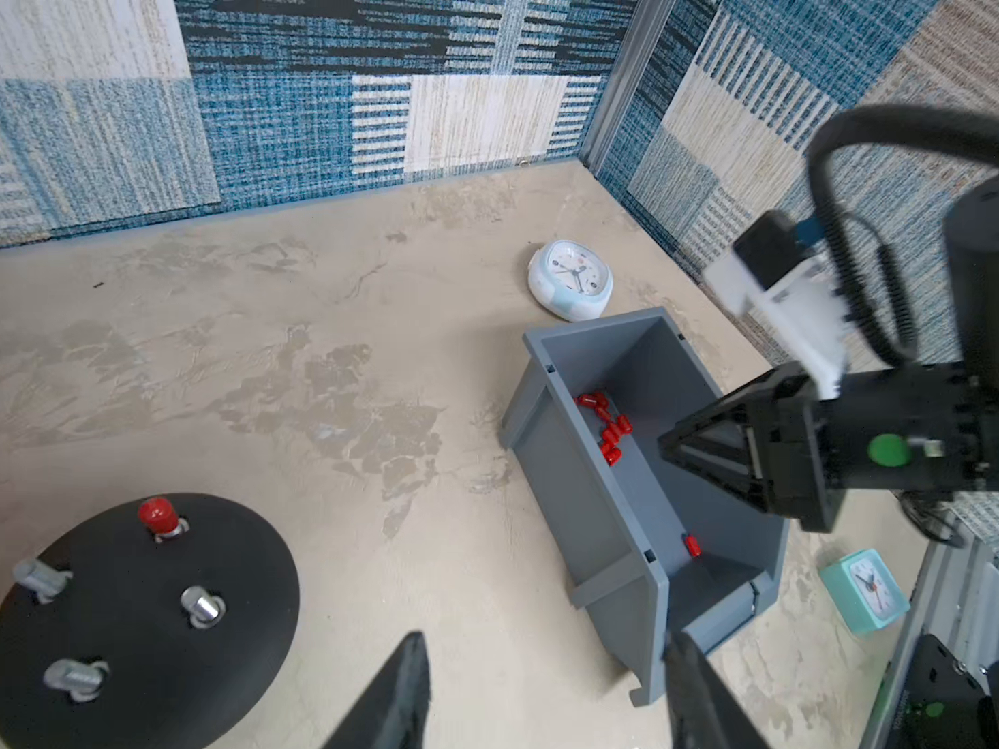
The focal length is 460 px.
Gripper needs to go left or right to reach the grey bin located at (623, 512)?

Right.

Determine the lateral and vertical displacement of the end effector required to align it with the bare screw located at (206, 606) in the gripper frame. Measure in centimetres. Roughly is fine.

Left: 14 cm, down: 7 cm.

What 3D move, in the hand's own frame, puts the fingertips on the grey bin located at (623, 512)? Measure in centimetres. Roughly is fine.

Right: 5 cm, down: 10 cm, forward: 17 cm.

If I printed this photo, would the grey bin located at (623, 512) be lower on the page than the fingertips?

No.

